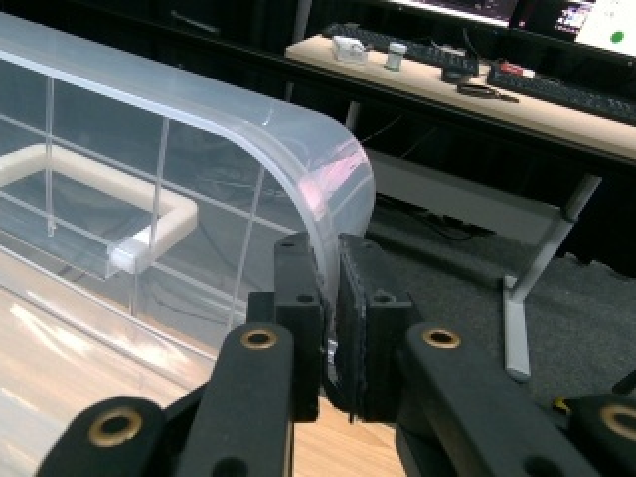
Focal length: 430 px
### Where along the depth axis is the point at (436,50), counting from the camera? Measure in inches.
49.7 in.

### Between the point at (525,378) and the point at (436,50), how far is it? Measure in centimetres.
100.4 cm.

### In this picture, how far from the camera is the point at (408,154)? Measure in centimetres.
175.4 cm.

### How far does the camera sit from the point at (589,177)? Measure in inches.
51.8 in.

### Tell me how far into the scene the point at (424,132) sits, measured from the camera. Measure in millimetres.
1703 mm.

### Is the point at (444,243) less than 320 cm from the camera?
Yes.

